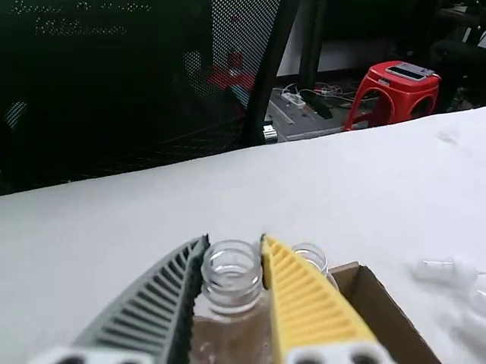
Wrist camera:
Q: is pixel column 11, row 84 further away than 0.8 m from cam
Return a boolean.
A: false
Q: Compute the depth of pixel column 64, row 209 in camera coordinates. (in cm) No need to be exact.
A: about 38 cm
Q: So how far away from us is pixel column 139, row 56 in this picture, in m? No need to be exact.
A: about 0.49 m
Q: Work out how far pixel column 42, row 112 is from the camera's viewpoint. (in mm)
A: about 507 mm
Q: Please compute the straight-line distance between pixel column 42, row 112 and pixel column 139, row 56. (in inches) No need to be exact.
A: about 7 in
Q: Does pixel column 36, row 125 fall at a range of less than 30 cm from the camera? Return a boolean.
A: false
